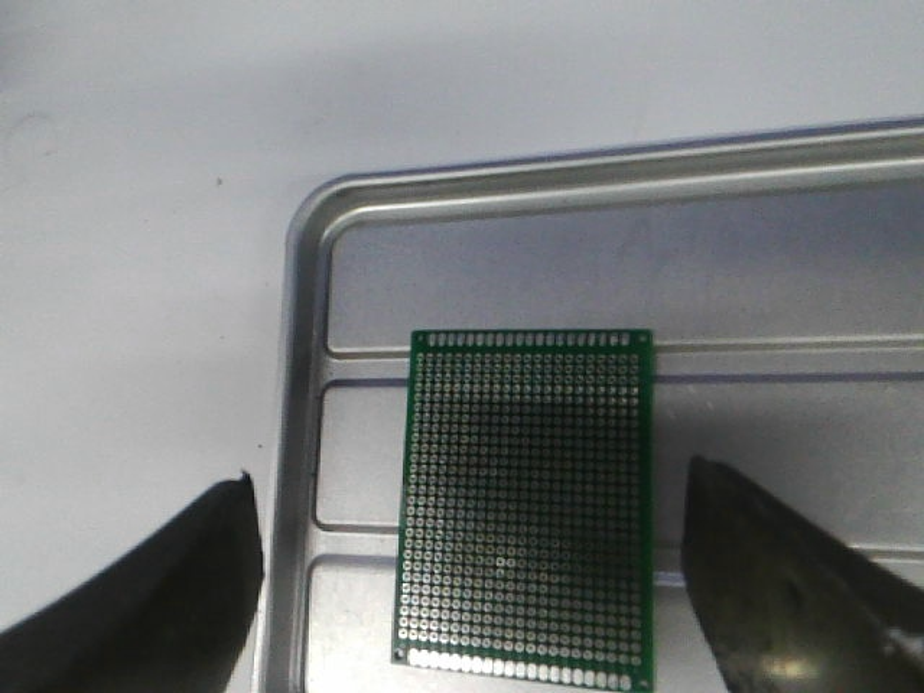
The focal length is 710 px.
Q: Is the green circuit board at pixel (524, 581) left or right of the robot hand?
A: right
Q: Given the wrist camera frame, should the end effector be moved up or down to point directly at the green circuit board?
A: down
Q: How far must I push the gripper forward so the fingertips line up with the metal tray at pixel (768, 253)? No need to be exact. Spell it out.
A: sixty-nine millimetres
